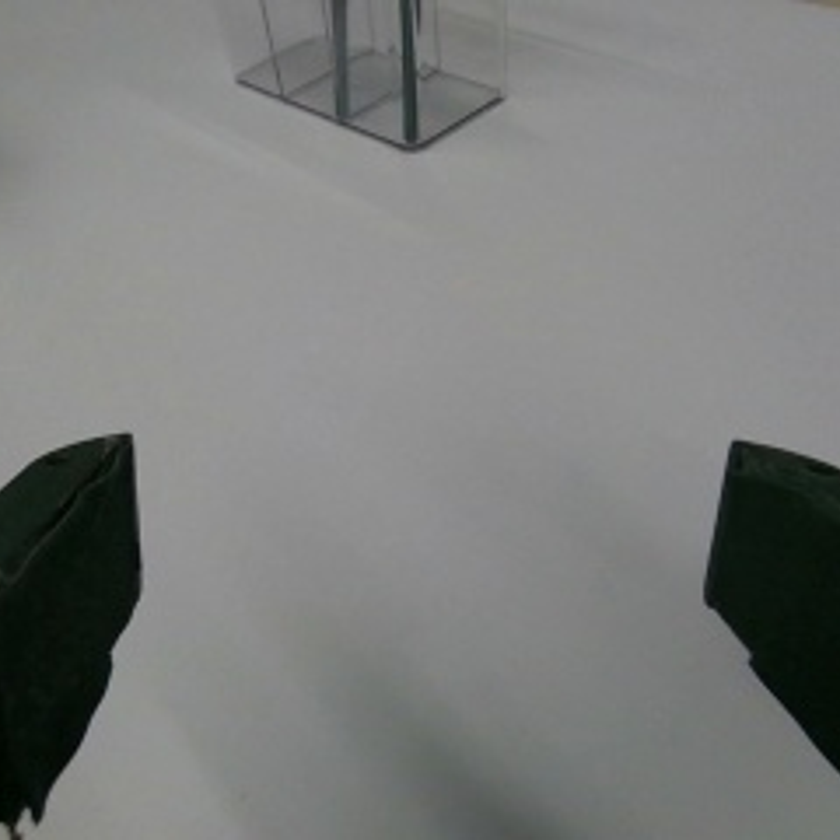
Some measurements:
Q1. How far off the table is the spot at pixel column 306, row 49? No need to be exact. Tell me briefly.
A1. It's 1 inch up.

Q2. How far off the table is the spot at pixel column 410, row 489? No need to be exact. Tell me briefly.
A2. Its height is 0 inches.

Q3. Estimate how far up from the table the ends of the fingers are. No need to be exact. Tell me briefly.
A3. The tips are 3 inches up.

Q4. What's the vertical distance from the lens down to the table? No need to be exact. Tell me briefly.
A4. The camera is at 6 inches.

